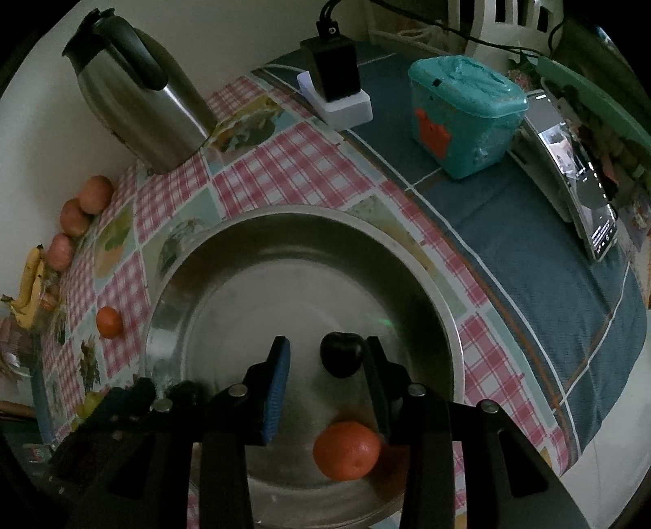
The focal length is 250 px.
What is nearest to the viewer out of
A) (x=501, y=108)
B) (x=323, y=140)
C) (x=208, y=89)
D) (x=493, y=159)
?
(x=501, y=108)

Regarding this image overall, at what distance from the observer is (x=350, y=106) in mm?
197

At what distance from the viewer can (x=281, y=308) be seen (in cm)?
17.9

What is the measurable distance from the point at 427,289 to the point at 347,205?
0.10 meters

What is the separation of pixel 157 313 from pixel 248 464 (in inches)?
5.56

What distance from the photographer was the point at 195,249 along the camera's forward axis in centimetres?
17.3

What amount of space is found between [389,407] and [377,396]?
0.01 meters

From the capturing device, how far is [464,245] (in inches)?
6.39

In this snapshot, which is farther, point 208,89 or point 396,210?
point 208,89

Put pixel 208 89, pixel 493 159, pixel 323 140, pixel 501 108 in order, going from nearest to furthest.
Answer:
pixel 501 108 < pixel 493 159 < pixel 323 140 < pixel 208 89

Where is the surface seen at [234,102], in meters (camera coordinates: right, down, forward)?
(-0.137, -0.270, 0.291)

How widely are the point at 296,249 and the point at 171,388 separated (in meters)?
0.15

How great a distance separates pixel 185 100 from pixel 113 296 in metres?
0.27

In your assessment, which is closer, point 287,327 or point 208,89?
point 287,327

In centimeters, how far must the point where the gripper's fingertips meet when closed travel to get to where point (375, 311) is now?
4.8

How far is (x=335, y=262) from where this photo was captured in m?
0.17

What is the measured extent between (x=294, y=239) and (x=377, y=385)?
121mm

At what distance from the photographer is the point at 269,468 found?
5.70 inches

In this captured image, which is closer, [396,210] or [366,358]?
[366,358]

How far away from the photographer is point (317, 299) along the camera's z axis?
0.572 feet

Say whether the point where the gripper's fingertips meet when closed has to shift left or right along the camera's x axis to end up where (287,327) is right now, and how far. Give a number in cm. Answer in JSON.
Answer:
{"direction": "left", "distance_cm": 2.7}

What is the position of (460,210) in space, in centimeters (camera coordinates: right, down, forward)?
(10.8, -5.5, 17.1)

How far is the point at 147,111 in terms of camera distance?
186 mm

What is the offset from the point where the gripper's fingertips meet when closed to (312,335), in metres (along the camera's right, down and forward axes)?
(-0.009, 0.002, 0.040)

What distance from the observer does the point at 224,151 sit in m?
0.25

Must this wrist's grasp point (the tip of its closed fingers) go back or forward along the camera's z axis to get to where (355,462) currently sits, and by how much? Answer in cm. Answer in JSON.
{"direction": "back", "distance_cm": 2.0}

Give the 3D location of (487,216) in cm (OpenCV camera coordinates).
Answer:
(13.1, -5.1, 16.4)
